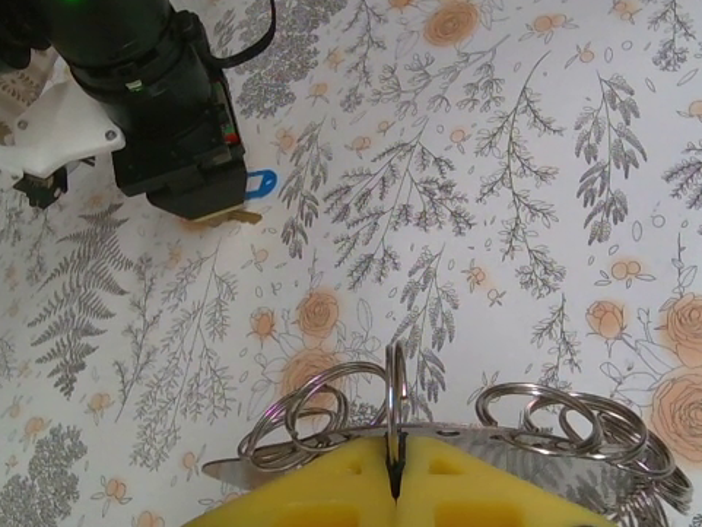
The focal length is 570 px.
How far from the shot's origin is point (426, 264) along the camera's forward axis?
32.3 centimetres

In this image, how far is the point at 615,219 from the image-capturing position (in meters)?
0.28

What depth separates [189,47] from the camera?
28.3 cm

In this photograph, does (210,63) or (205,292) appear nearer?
(210,63)

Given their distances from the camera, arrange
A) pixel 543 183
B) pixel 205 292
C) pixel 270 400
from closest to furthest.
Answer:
pixel 543 183 < pixel 270 400 < pixel 205 292

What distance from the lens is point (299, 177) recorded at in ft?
1.29

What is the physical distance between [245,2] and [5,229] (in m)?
0.30

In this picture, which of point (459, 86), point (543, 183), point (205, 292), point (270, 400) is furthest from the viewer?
point (205, 292)

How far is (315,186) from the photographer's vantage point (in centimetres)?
38.4

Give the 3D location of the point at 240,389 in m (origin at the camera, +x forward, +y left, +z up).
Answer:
(0.345, 0.066, -0.075)

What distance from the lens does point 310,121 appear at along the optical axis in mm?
411

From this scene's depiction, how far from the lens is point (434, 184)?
34.2cm

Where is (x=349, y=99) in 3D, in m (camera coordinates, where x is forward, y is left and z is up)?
(0.403, 0.001, 0.116)

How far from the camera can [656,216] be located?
0.28m

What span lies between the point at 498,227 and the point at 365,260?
0.08m

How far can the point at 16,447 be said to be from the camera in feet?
1.34

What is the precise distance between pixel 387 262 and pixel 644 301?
140 mm

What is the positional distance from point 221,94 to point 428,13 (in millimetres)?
174

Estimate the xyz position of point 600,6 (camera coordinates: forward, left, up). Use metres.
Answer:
(0.341, -0.155, 0.160)

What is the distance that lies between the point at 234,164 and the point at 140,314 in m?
0.14

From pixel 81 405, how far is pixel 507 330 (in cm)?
29.3

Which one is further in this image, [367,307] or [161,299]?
[161,299]

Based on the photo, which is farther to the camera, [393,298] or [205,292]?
[205,292]
